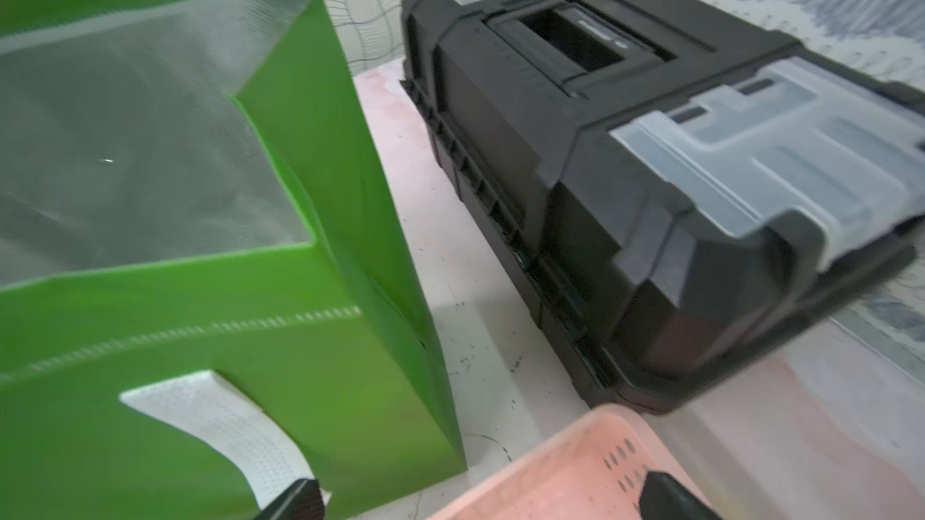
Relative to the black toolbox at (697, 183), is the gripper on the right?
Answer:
No
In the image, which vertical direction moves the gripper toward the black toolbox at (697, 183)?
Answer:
Up
